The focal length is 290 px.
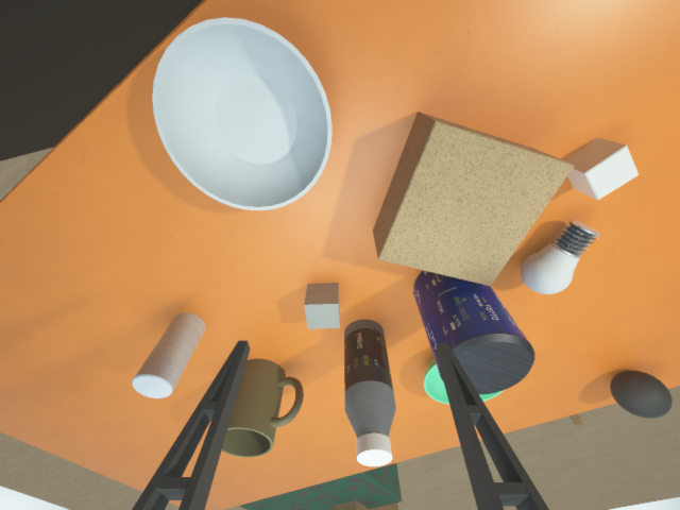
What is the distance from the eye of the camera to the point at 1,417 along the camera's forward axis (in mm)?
471

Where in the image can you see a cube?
(322,305)

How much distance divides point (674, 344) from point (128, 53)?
1.089 metres

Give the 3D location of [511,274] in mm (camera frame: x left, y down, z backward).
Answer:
(-186, 21, -316)

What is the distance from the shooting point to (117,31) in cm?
54.8

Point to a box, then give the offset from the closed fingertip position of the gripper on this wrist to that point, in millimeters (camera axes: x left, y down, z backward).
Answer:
[462, 200], offset (-89, -80, -88)

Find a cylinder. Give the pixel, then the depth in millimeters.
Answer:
(169, 357), 296 millimeters

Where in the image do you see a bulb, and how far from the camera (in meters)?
(558, 259), 0.267 meters

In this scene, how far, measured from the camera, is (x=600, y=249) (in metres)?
0.298

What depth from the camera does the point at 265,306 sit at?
13.46 inches

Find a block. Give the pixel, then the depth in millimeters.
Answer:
[601, 168], 224 millimeters

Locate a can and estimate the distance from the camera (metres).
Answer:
(474,330), 0.220 metres

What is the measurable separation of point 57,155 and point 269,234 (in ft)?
0.618

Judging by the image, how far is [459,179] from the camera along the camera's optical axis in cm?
20.6

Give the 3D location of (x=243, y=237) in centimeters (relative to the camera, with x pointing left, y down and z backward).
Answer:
(9.7, -1.8, -29.3)

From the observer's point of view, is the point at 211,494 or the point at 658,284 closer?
the point at 658,284

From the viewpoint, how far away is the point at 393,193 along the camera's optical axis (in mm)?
243

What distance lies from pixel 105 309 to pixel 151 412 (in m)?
0.221

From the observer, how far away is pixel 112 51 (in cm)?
59.4

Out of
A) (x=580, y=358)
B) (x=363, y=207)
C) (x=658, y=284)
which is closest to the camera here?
(x=363, y=207)

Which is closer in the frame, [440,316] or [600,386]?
[440,316]

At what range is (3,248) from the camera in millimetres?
301

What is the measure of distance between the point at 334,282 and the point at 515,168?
19.8 cm
